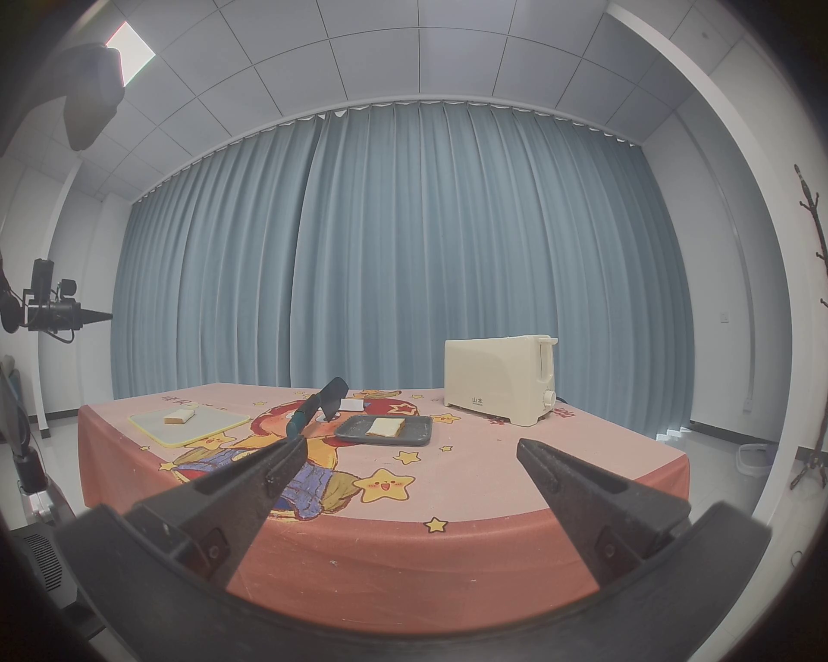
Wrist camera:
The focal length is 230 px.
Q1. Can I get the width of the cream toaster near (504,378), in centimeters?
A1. About 14.7 cm.

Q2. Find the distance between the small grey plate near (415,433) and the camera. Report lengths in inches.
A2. About 13.5 in.

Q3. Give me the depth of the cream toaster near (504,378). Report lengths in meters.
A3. About 0.388 m.

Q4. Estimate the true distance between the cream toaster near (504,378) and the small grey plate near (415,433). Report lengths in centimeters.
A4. About 18.6 cm.

